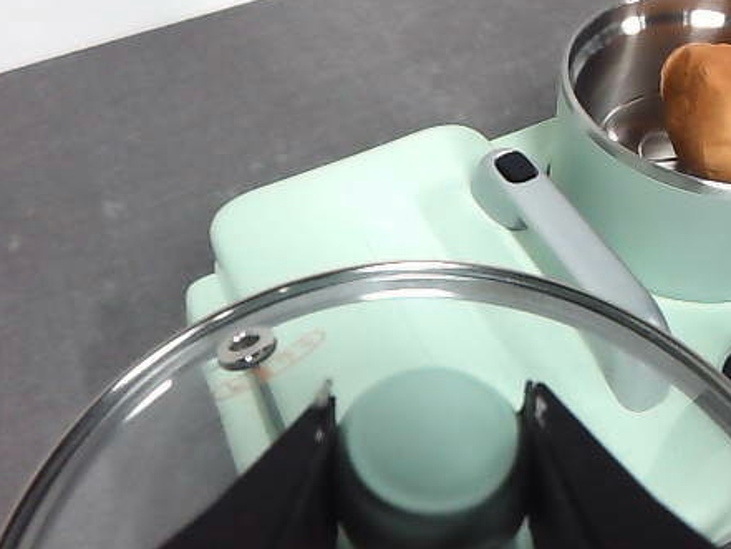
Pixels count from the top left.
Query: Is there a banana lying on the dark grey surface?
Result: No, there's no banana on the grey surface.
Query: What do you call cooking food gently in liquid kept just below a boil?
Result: Simmering
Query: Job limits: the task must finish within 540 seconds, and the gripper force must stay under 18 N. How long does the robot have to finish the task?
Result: 540 seconds
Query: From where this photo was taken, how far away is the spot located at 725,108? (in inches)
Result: 13.9 inches
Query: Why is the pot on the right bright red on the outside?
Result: The pot is actually pale mint green on the outside, not red.
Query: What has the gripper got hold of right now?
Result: The knob of a glass lid
